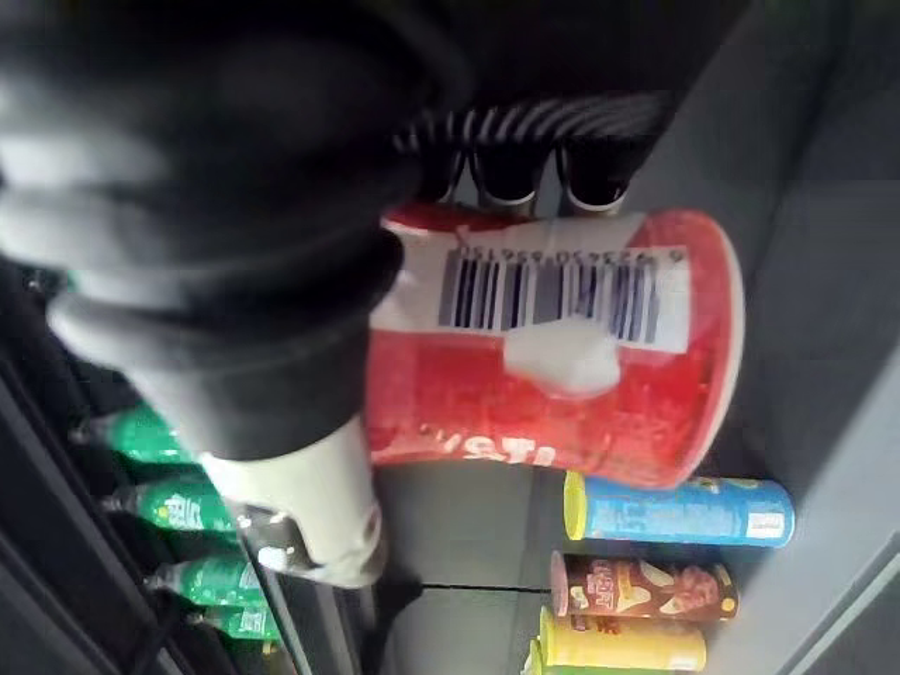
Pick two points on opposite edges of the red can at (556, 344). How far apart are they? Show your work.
Actual size ≈ 5.5 cm
Opposite edges: (546, 464), (567, 220)
Size in the image = √((567 - 546)² + (464 - 220)²) = 245 px
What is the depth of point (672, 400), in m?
0.085
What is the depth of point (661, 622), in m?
0.437
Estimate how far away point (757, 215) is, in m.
0.402
